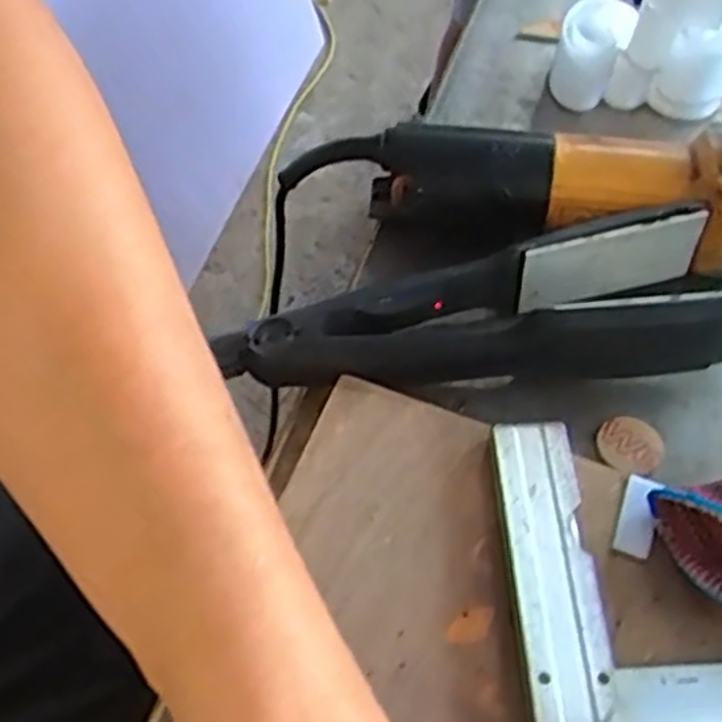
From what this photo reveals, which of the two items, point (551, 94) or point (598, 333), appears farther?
point (551, 94)

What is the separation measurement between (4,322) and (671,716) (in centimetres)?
27.5

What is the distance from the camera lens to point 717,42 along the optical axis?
53.1cm

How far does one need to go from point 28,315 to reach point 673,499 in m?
0.28

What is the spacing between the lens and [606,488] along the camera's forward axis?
40.8 cm

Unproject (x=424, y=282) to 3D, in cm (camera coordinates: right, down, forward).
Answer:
(3.2, -3.9, 44.3)

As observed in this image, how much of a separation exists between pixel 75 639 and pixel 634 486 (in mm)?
276

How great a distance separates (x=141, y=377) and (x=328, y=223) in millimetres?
1367

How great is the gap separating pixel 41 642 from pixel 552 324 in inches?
11.32

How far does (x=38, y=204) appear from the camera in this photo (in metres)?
0.23

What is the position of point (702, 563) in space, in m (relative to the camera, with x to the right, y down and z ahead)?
(0.147, 0.087, 0.374)

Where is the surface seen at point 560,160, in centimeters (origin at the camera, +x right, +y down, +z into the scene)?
(10.9, -11.0, 48.0)

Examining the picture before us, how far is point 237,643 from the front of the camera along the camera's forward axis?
20.7 centimetres

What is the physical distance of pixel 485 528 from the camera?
0.39 meters

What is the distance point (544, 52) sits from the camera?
0.63 m

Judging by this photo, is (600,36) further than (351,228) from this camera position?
No

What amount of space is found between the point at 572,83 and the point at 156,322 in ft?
1.44

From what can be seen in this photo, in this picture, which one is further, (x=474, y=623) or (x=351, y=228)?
(x=351, y=228)

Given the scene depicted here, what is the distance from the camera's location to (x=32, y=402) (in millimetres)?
236

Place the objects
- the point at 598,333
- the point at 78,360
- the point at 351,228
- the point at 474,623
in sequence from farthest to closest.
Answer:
the point at 351,228, the point at 598,333, the point at 474,623, the point at 78,360

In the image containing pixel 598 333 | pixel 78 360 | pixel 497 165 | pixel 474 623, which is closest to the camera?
pixel 78 360

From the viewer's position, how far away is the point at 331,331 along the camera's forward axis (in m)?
0.45

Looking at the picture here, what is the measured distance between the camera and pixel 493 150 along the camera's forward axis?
475 mm
